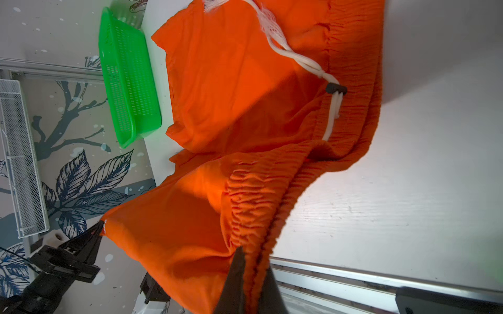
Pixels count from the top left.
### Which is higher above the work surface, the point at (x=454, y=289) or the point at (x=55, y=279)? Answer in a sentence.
It's the point at (x=55, y=279).

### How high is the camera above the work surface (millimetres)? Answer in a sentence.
The camera is at 228 mm.

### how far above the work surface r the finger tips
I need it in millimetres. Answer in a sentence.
The tips are 171 mm up.

